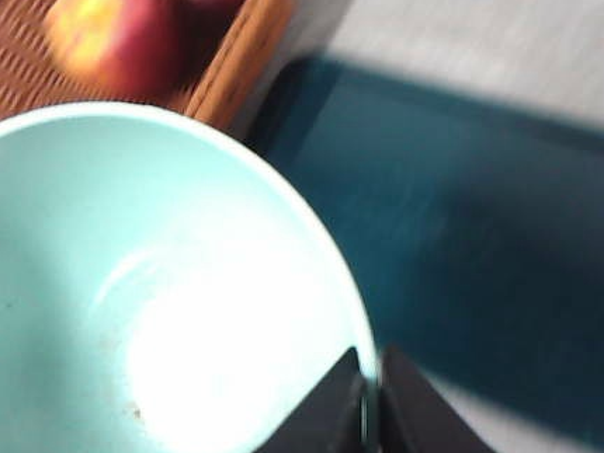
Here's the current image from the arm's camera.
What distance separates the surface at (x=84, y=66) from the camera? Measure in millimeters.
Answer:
372 mm
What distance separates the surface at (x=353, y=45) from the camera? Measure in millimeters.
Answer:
397 mm
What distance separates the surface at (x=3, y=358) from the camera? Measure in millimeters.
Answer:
174 mm
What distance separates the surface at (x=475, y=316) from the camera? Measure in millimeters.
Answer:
317 mm
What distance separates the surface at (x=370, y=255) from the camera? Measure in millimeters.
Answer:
347 mm
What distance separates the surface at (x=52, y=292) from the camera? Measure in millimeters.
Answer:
178 mm
